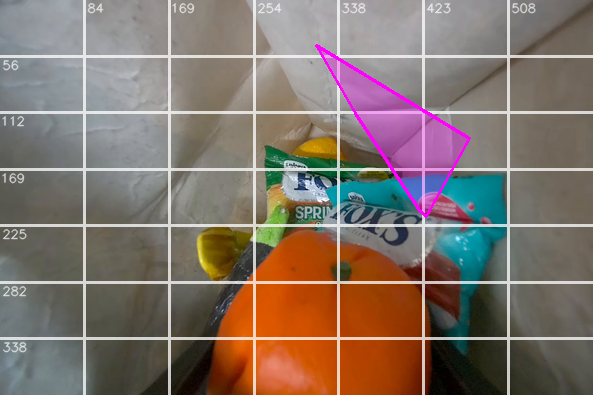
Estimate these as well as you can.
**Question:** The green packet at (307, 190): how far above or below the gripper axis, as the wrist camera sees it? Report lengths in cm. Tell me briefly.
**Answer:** It's 0.3 cm up.

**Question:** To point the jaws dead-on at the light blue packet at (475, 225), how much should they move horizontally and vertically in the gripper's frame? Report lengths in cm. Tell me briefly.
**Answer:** Translate 6.0 cm right and 3.9 cm up.

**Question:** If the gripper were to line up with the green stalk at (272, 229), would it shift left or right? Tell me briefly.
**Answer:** I'm going with left.

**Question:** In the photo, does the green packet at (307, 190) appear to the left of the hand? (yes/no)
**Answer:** Yes

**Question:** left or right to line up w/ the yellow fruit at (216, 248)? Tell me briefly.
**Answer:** I'm going with left.

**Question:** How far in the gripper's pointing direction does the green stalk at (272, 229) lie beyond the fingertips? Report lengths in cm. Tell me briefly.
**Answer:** 7.7 cm or so.

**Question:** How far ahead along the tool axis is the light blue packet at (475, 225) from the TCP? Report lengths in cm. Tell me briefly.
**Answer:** Something like 1.2 cm.

